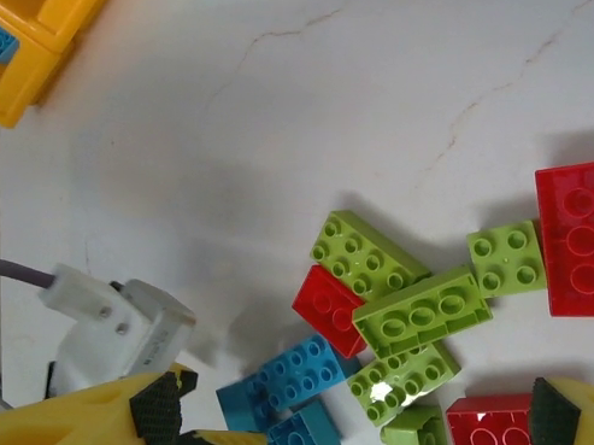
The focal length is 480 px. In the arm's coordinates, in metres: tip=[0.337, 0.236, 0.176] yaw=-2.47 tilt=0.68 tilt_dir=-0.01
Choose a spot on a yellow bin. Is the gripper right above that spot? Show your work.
Yellow bin: at (25, 10)
Going straight down, the gripper lands at: (522, 287)
Gap right in the image ≈ -0.387 m
Gap up in the image ≈ 0.194 m
Image right, in the arm's axes = (cos(yaw), sin(yaw)) = (cos(-2.47), sin(-2.47)) = (-0.783, -0.622)
Image up, in the arm's axes = (-sin(yaw), cos(yaw)) = (0.622, -0.783)
Move = gap right × image right + gap up × image up = -0.387 × (-0.783, -0.622) + 0.194 × (0.622, -0.783) = (0.424, 0.089) m
Target = tip + move = (0.337, 0.236) + (0.424, 0.089) = (0.761, 0.325) m
Length of the move = √(0.424² + 0.089²) = 0.433 m
Lined up (within 0.02 m)? 0.433 ≥ 0.02, so no
